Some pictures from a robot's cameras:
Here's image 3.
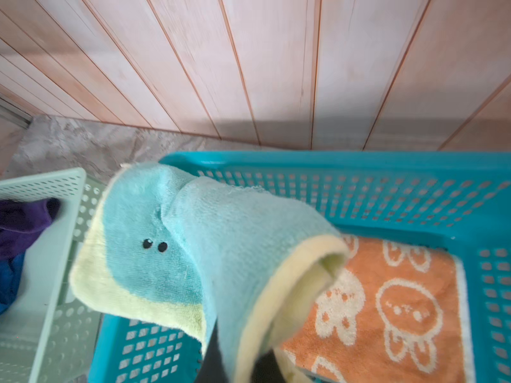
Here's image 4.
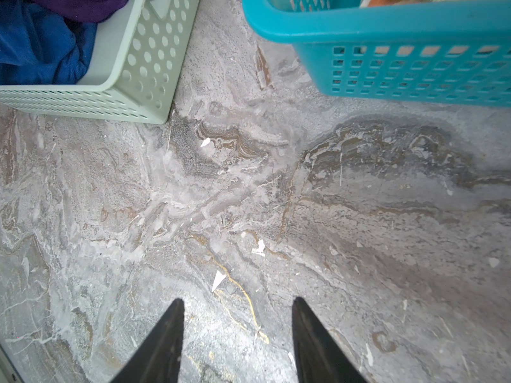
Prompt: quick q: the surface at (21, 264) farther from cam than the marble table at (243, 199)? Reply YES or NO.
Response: YES

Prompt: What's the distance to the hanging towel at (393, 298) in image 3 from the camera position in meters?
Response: 0.213

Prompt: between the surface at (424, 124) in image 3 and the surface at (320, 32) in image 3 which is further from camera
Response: surface at (424, 124) in image 3

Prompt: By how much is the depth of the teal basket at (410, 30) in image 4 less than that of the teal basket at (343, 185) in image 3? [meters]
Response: 0.109

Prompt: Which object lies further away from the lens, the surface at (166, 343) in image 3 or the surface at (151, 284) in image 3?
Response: surface at (166, 343) in image 3

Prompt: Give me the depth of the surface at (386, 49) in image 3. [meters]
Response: 0.169

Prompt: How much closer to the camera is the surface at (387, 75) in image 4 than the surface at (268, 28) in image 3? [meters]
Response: 0.029

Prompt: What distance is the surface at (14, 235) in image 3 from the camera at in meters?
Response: 0.349

